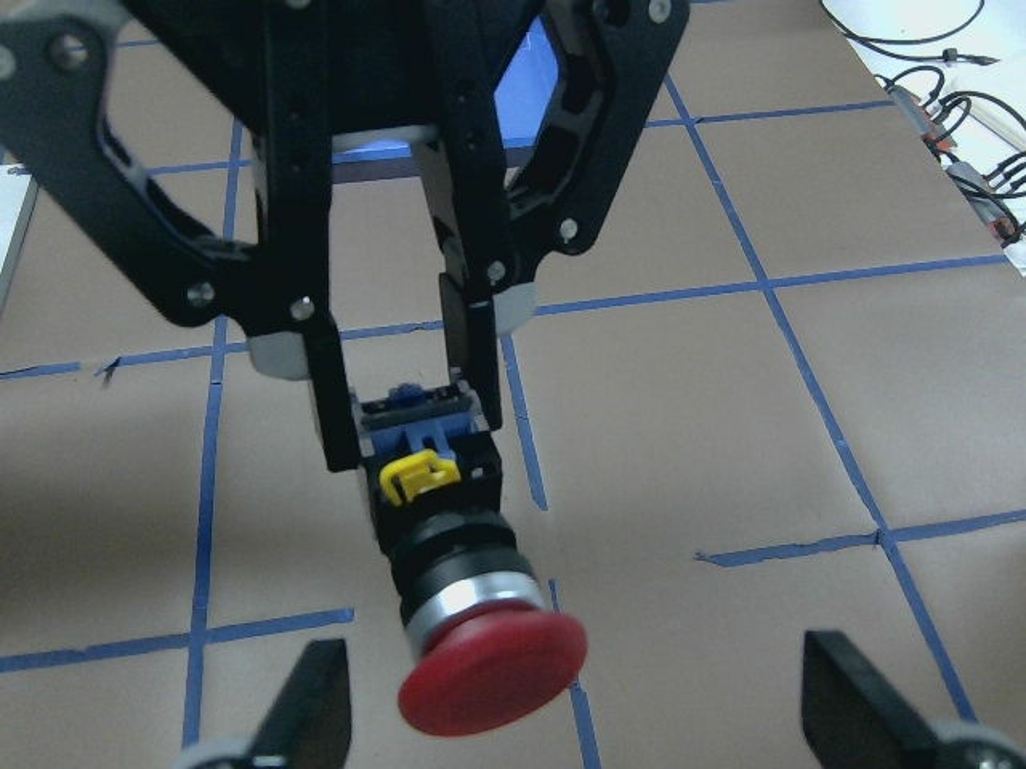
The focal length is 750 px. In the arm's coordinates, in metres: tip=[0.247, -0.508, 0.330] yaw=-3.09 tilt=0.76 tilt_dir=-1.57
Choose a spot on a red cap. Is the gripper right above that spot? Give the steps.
Red cap: pixel (489, 688)
Spot straight below the gripper: (569, 661)
Offset right in the picture ≈ -0.017 m
Offset up in the picture ≈ -0.004 m
Picture right, in the arm's axes = (cos(yaw), sin(yaw)) = (cos(-3.09), sin(-3.09)) = (-0.999, -0.052)
Picture up, in the arm's axes = (-sin(yaw), cos(yaw)) = (0.052, -0.999)
Move = offset right × picture right + offset up × picture up = -0.017 × (-0.999, -0.052) + (-0.004) × (0.052, -0.999) = (0.017, 0.005) m
Target = tip + move = (0.247, -0.508) + (0.017, 0.005) = (0.264, -0.503) m
Distance to move = √(0.017² + 0.005²) = 0.018 m
Lined up (within 0.02 m)? 0.018 < 0.02, so yes
